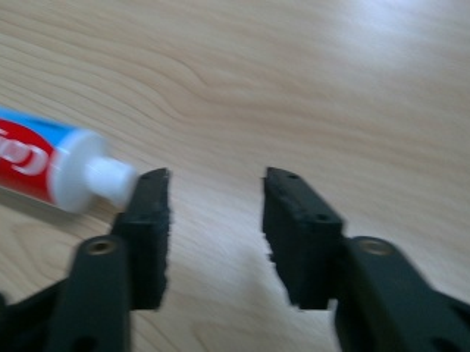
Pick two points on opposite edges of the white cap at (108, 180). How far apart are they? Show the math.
Real span ≈ 1.7 cm
Edge pixels: (102, 197), (116, 160)
Apparent span = √((116 - 102)² + (197 - 160)²) = 40 px
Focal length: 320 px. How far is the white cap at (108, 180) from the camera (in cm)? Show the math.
Distance from the camera = focal length · real span / apparent span = 320 · 1.7 / 40 = 13.6 cm
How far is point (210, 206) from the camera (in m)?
0.154
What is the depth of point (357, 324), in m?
0.064
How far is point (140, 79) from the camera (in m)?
0.196
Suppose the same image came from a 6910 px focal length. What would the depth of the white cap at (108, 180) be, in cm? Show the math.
Distance from the camera = focal length · real span / apparent span = 6910 · 1.7 / 40 = 293.7 cm
